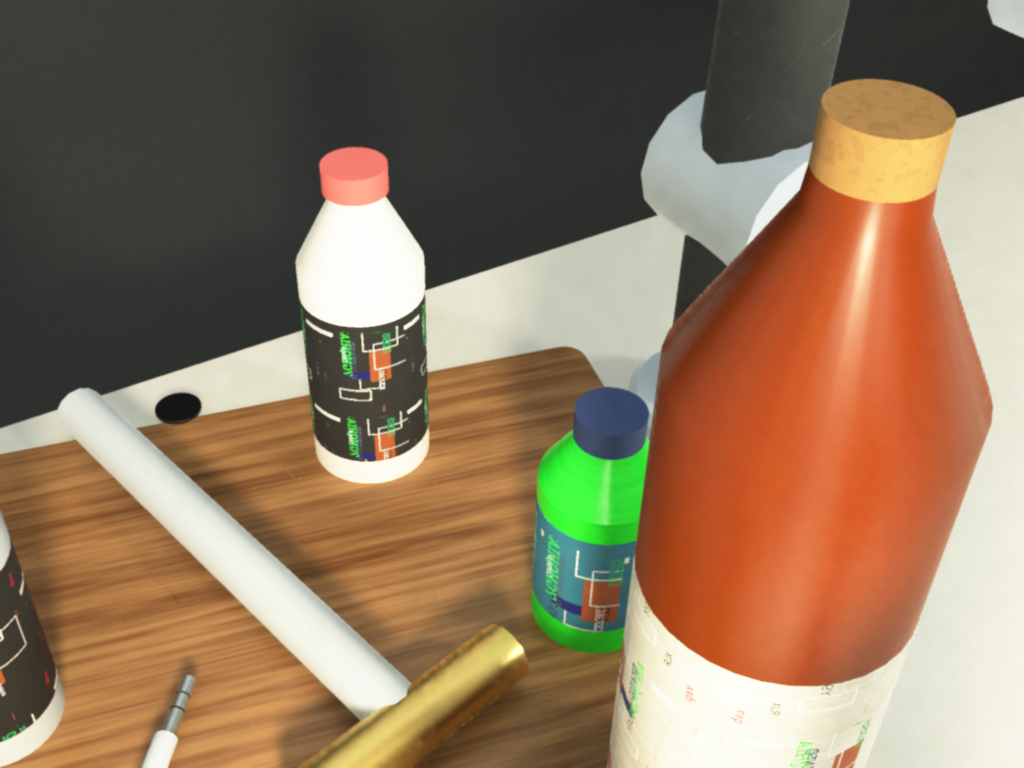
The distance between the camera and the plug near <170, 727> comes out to 50 centimetres.
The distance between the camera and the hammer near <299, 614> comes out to 52 centimetres.
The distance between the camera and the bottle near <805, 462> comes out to 29 centimetres.
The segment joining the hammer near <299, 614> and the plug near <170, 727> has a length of 7 centimetres.
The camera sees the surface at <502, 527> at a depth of 60 centimetres.
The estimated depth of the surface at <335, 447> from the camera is 61 centimetres.
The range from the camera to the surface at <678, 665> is 36 centimetres.
